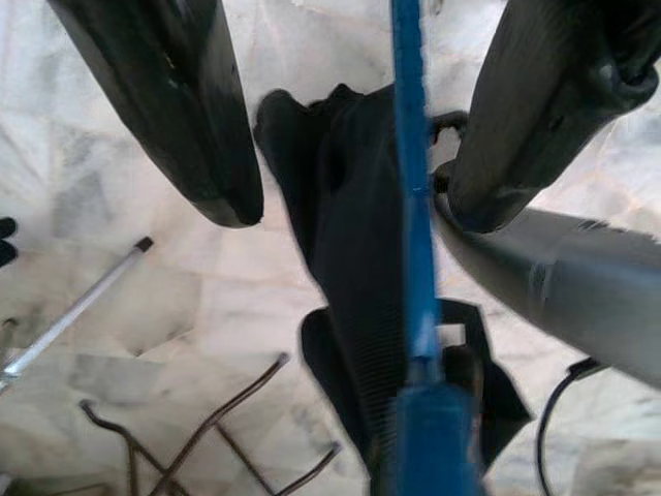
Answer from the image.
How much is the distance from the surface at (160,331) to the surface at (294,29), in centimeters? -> 74.1 centimeters.
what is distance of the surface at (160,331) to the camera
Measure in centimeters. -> 101.3 centimeters.
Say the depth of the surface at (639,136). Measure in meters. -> 0.807 meters.
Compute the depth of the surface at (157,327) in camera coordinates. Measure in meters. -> 1.007 meters.
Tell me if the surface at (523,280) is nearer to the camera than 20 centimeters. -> No.
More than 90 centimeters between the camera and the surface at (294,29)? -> No.
